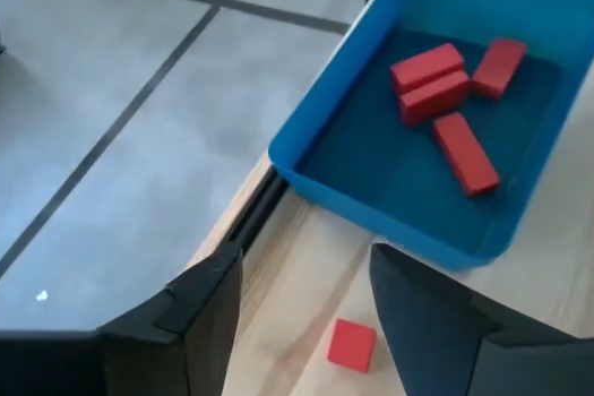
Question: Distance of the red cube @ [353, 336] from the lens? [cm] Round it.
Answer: Roughly 26 cm

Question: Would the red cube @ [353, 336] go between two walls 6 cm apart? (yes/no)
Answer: Yes

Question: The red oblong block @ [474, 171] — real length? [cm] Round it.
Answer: Roughly 8 cm

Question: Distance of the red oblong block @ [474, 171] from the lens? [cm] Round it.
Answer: Roughly 30 cm

